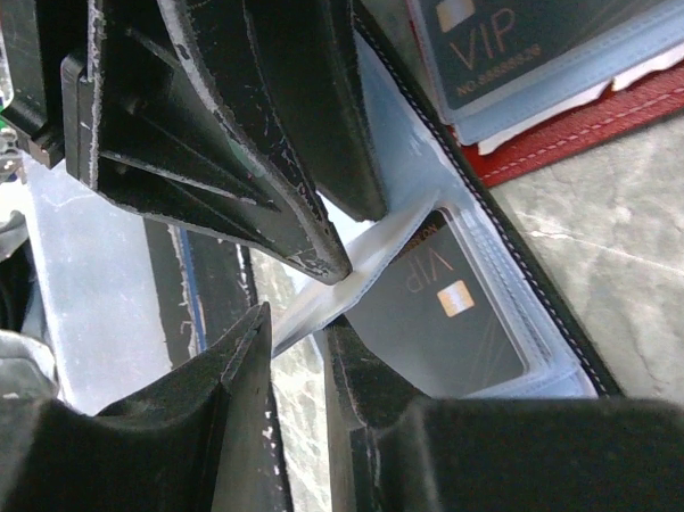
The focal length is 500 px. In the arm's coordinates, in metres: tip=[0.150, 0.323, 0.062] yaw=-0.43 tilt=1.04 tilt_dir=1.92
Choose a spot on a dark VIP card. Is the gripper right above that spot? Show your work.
Dark VIP card: at (423, 320)
Spot straight below the gripper: (402, 289)
Offset right in the picture ≈ 0.010 m
Offset up in the picture ≈ -0.009 m
Picture right, in the arm's axes = (cos(yaw), sin(yaw)) = (cos(-0.43), sin(-0.43)) = (0.909, -0.417)
Picture up, in the arm's axes = (-sin(yaw), cos(yaw)) = (0.417, 0.909)
Move = offset right * picture right + offset up * picture up = 0.010 * (0.909, -0.417) + (-0.009) * (0.417, 0.909) = (0.005, -0.012) m
Target = tip + move = (0.150, 0.323) + (0.005, -0.012) = (0.155, 0.311) m
Distance to move = sqrt(0.005^2 + (-0.012)^2) = 0.013 m
Lined up (within 0.02 m)? 0.013 < 0.02, so yes
